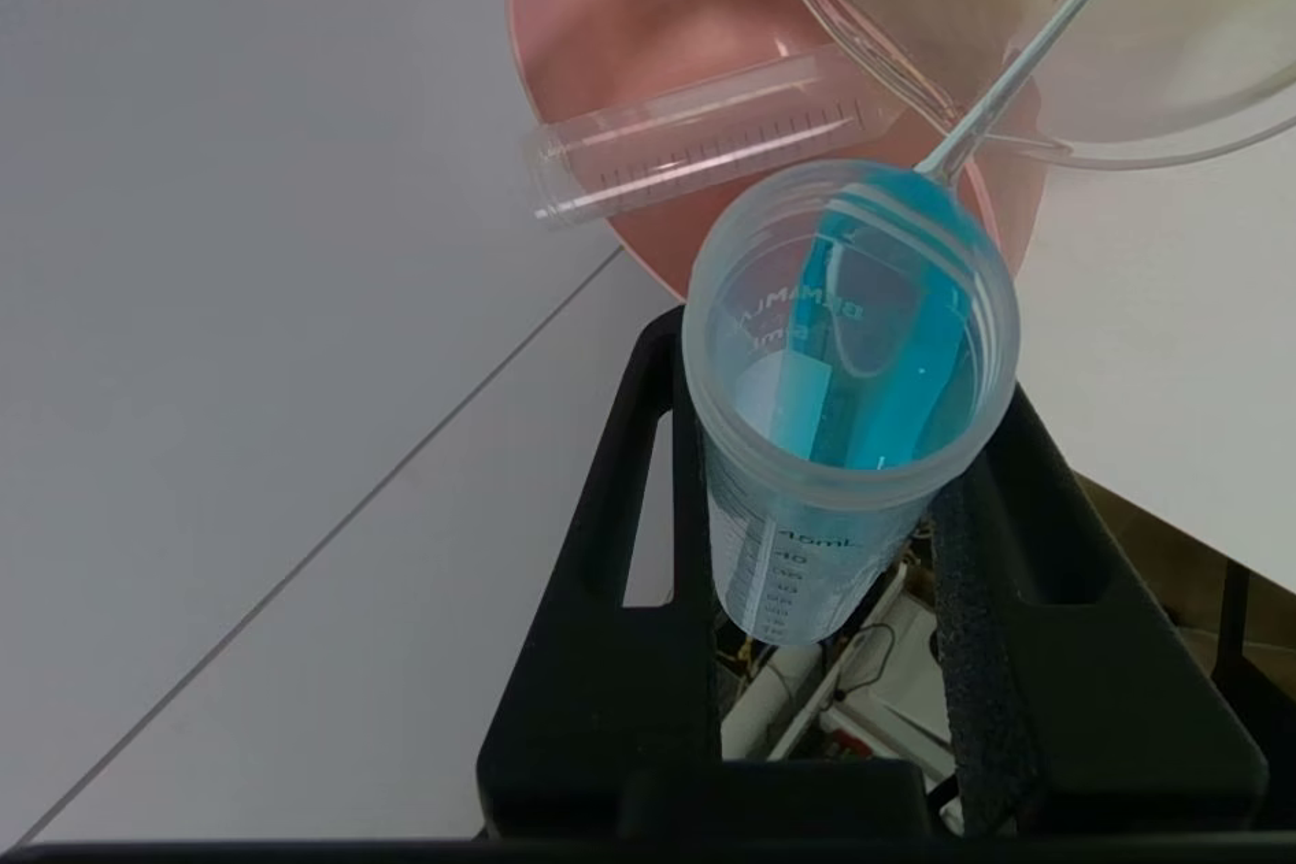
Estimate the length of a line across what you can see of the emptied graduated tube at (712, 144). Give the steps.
Physical size ≈ 2.9 cm
Edges: (696, 85), (723, 181)
Size in the image = √((723 − 696)² + (181 − 85)²) = 100 px
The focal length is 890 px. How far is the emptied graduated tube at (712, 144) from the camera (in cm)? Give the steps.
Distance from the camera = focal length × physical size / size in the image = 890 × 2.9 / 100 = 25.8 cm
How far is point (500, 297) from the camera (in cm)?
39.4
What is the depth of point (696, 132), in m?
0.250
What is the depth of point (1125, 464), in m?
0.342
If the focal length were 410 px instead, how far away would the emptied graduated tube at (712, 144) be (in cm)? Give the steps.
Distance from the camera = focal length × physical size / size in the image = 410 × 2.9 / 100 = 11.9 cm
